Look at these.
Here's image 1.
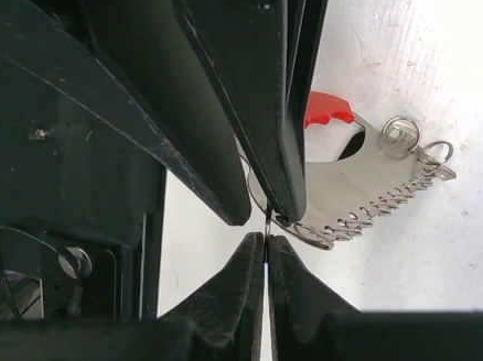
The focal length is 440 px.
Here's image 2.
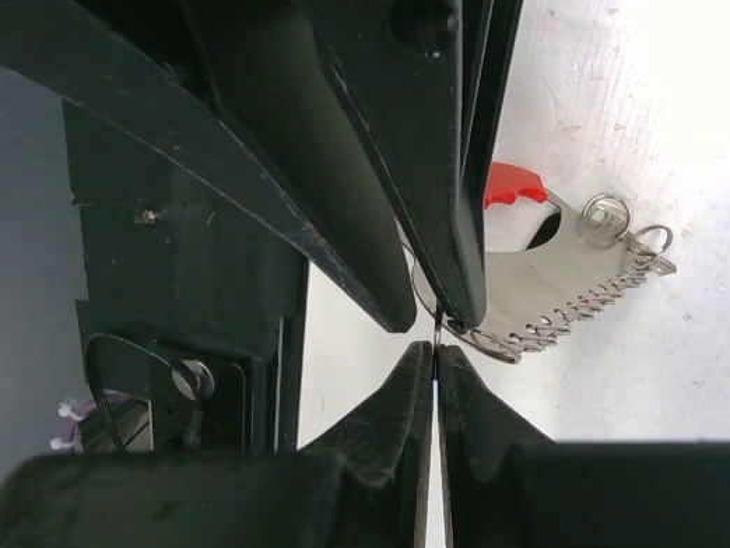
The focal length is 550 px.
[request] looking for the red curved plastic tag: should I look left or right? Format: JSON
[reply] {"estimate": "right"}
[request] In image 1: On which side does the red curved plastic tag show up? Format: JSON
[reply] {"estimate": "right"}
